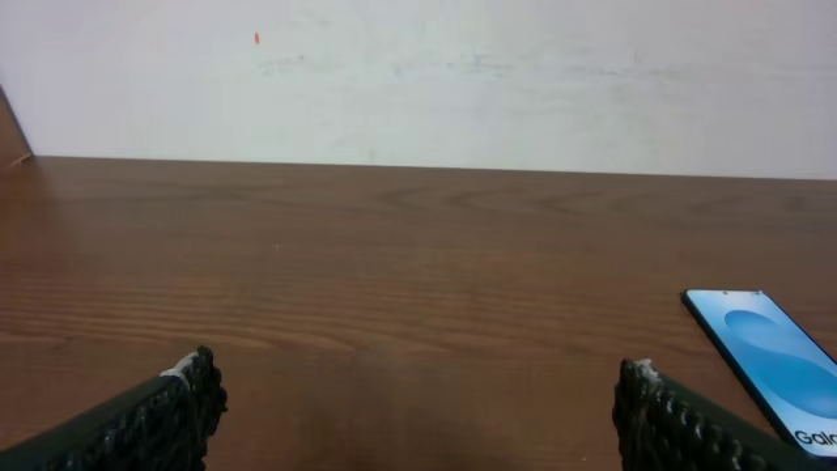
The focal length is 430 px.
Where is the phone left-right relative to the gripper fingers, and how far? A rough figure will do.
right: 26 cm
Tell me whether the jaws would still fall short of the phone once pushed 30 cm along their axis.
no
